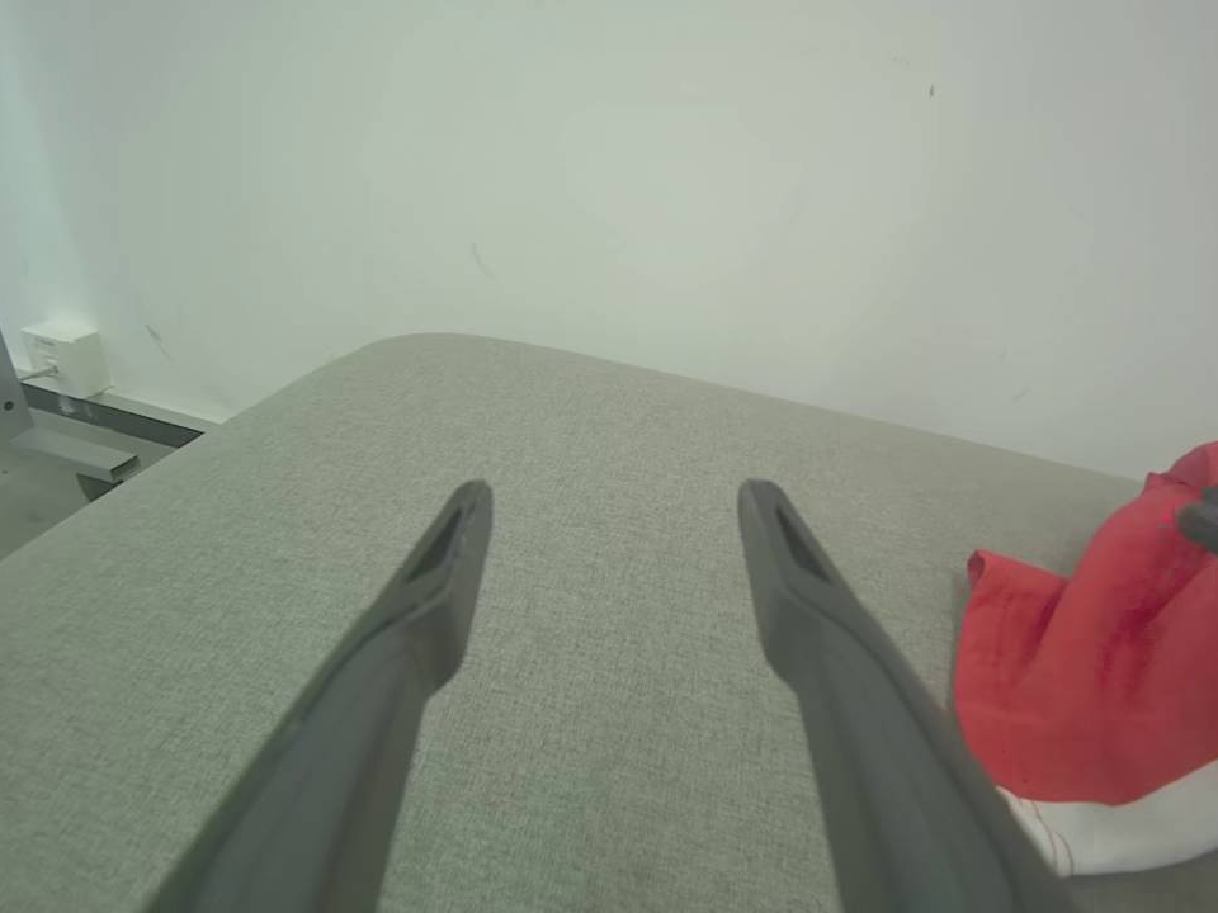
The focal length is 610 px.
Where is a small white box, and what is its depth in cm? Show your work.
Pixel: (62, 344)
Opposite edges: (57, 321), (76, 398)
Size in the image = √((76 − 57)² + (398 − 321)²) = 79 px
Real size ≈ 10.8 cm
Depth = focal length × real size / size in the image = 610 × 10.8 / 79 = 83.4 cm
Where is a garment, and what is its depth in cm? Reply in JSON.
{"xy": [1167, 705], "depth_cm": 21.5}
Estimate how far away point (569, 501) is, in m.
0.321
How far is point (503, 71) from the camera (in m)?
0.588
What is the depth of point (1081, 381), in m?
0.603
